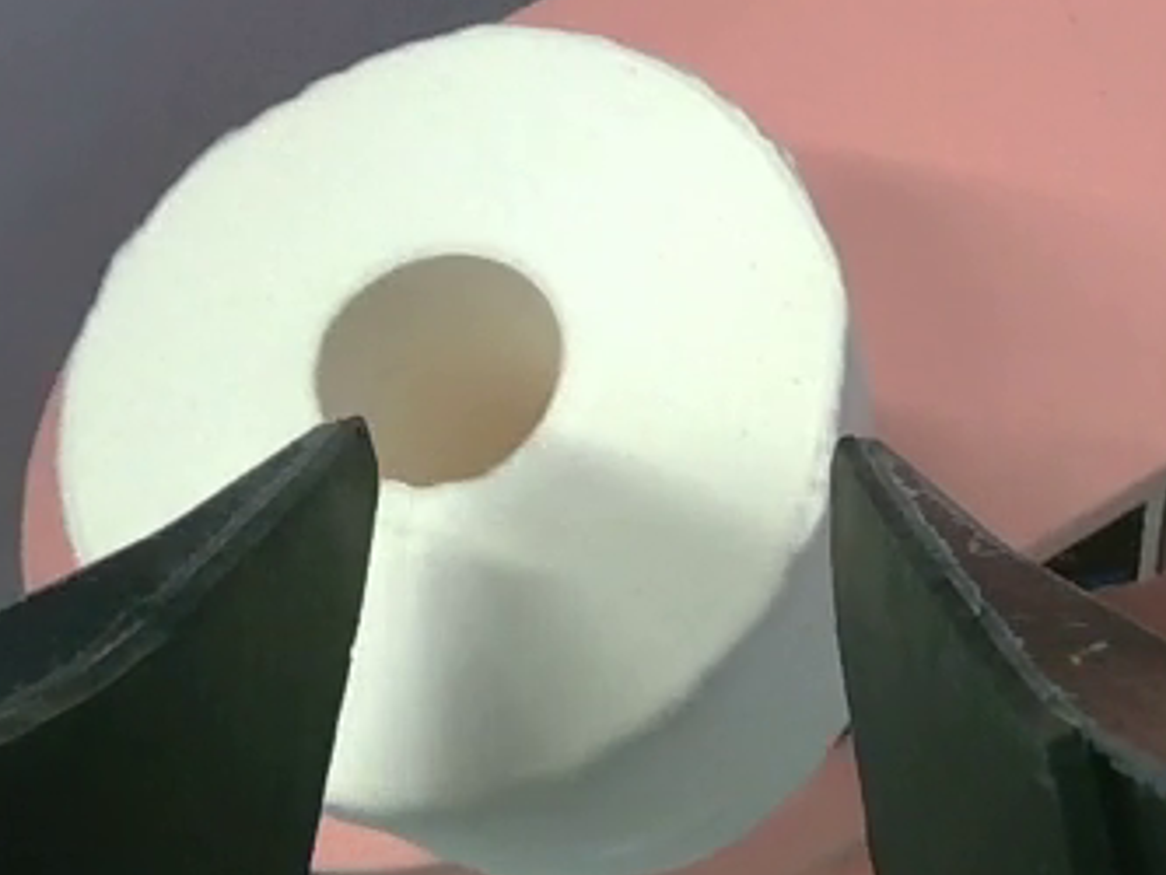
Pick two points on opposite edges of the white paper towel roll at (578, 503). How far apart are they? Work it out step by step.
True size ≈ 12.5 cm
Edges: (220, 145), (824, 748)
Size in the image = sqrt((824 - 220)^2 + (748 - 145)^2) = 853 px
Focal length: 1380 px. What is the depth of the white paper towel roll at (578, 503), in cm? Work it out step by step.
Distance = focal length * true size / size in the image = 1380 * 12.5 / 853 = 20.2 cm
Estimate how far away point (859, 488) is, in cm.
13.0
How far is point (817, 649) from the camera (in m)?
0.177
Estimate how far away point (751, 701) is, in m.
0.169
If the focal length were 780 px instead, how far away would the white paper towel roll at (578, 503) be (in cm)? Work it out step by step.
Distance = focal length * true size / size in the image = 780 * 12.5 / 853 = 11.4 cm
